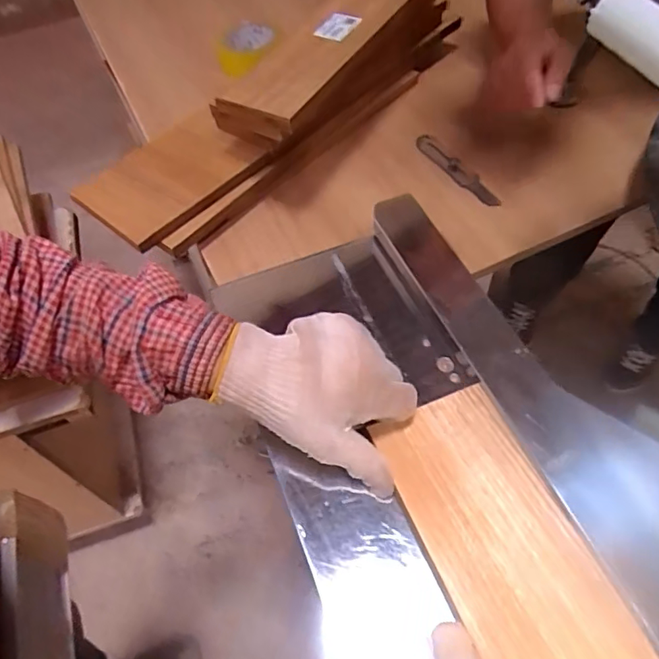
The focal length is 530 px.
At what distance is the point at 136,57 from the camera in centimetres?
92.6

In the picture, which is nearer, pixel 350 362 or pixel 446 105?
pixel 350 362

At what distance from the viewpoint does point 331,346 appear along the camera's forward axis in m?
0.382

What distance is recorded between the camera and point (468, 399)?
41.7 cm

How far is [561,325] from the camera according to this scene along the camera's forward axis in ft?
5.035

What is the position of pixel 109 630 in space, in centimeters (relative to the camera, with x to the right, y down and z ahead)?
(-45.3, 62.0, 108.1)

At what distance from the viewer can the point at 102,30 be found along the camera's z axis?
0.950 meters

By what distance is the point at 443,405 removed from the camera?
415 mm

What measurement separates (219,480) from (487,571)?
1.040 meters

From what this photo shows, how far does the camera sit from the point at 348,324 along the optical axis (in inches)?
15.49

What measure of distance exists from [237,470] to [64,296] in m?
1.028

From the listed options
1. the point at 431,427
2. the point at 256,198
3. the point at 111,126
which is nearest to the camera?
the point at 431,427

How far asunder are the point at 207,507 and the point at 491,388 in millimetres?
1010

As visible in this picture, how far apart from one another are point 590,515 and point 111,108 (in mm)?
1899

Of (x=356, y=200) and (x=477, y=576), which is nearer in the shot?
(x=477, y=576)

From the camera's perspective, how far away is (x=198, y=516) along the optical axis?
124.3 centimetres

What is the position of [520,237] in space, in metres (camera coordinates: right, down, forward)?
(0.228, -0.109, 0.625)

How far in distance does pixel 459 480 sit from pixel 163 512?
1.046 meters

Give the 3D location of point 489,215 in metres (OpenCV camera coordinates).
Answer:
(0.198, -0.141, 0.652)

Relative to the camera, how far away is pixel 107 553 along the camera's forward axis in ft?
3.897

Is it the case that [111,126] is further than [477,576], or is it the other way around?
[111,126]

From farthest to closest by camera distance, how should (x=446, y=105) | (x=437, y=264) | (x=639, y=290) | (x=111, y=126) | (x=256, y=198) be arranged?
(x=111, y=126) → (x=639, y=290) → (x=446, y=105) → (x=256, y=198) → (x=437, y=264)

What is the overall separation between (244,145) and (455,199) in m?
0.279
